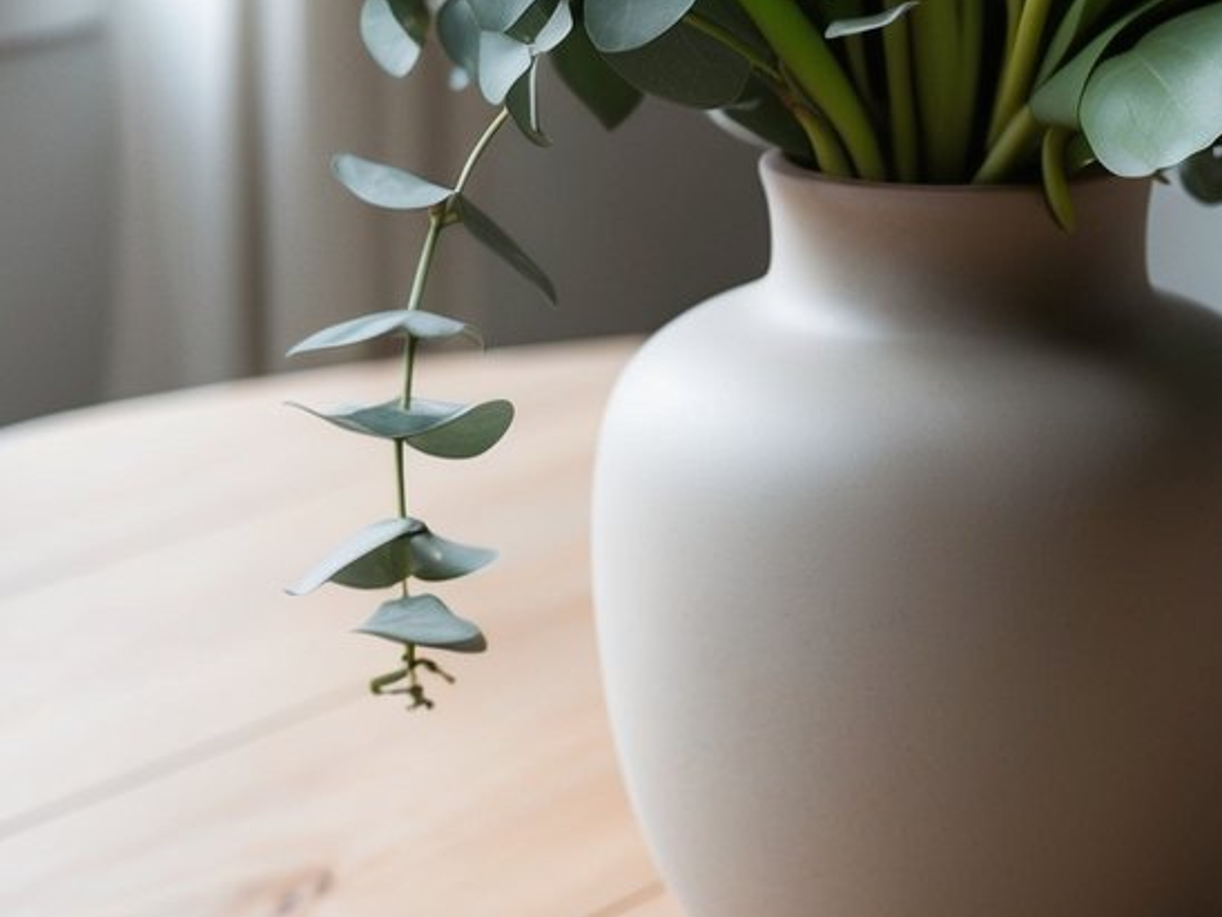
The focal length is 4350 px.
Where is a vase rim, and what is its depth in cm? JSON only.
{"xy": [930, 188], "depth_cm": 108.9}
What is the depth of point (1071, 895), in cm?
108.9
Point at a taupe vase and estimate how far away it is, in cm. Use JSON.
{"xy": [953, 616], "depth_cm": 106.5}
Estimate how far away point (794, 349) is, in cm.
110.2
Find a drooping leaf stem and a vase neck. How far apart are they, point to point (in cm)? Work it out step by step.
Drooping leaf stem: at (404, 400), depth ≈ 103.2 cm
Vase neck: at (955, 246), depth ≈ 109.4 cm
Gap across the image ≈ 13.5 cm
Depth gap = 109.4 - 103.2 = 6.2 cm
Distance = √(gap across the image² + depth gap²) = √(13.5² + 6.2²) = 14.9 cm
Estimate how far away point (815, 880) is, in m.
1.091
